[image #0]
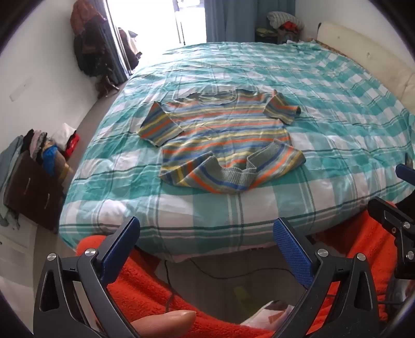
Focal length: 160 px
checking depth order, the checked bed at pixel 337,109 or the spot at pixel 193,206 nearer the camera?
spot at pixel 193,206

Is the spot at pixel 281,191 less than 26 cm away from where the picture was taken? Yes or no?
no

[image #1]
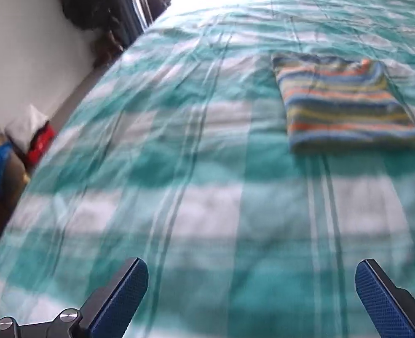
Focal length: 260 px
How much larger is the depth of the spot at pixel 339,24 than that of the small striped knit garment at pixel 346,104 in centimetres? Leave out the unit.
26.4

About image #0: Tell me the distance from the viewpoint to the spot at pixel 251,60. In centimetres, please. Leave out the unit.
88.9

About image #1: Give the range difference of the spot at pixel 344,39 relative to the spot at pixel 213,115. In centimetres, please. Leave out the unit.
13.9

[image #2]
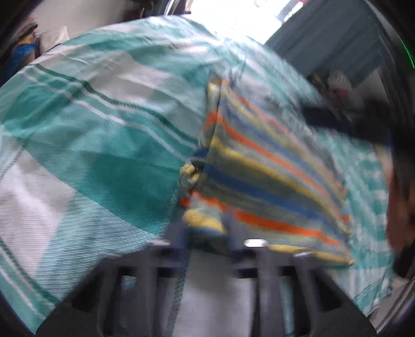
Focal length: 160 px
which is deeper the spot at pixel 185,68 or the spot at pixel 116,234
spot at pixel 185,68

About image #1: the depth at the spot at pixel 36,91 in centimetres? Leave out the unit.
164.7

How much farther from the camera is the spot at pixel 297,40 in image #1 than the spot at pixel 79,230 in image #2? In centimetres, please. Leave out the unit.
49.5

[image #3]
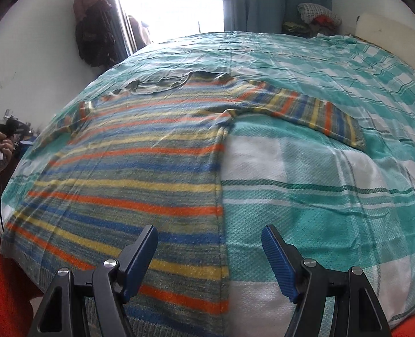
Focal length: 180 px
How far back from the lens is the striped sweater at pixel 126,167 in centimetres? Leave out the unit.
20.8

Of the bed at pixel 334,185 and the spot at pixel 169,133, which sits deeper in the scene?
spot at pixel 169,133

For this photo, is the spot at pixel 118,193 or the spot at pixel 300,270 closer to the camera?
spot at pixel 300,270

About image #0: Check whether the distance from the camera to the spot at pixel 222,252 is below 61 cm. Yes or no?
yes

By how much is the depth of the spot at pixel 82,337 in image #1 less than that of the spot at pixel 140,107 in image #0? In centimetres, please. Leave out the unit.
51.9

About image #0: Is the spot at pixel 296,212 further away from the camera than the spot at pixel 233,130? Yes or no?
no

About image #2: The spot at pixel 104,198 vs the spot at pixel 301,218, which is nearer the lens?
spot at pixel 104,198

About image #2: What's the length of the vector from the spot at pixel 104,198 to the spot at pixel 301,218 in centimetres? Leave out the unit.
19.0

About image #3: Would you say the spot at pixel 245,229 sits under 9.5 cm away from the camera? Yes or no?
no

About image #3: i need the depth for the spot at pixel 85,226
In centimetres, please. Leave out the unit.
15.8

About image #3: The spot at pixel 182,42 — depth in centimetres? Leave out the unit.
96.2

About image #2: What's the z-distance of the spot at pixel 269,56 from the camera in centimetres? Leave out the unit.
63.3

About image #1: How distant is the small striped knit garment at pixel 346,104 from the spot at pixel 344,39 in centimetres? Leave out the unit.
32.9

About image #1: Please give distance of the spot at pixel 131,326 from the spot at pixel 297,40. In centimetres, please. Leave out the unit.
65.5

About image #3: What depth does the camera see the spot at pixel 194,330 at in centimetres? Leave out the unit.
9.4

